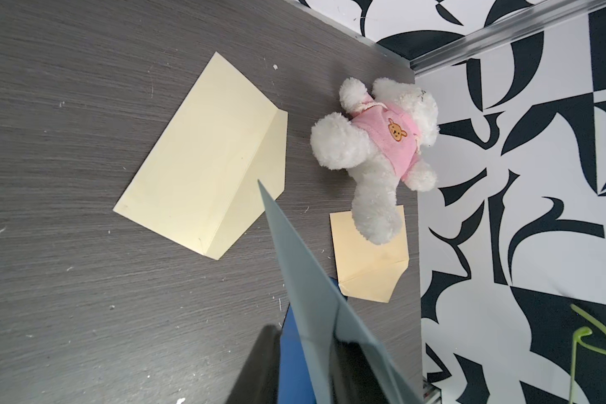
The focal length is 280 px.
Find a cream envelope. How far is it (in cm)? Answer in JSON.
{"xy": [191, 196], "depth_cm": 33.4}
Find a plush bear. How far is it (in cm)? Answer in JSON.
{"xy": [373, 145], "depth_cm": 43.8}
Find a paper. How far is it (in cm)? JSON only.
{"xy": [336, 321], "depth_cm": 8.3}
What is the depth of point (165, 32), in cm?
33.0
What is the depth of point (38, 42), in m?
0.26
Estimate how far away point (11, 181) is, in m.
0.24
